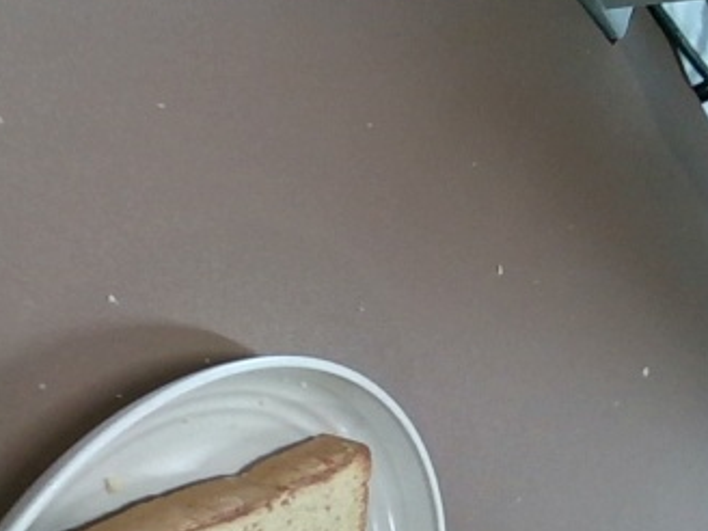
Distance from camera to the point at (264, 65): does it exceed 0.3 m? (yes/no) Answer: no
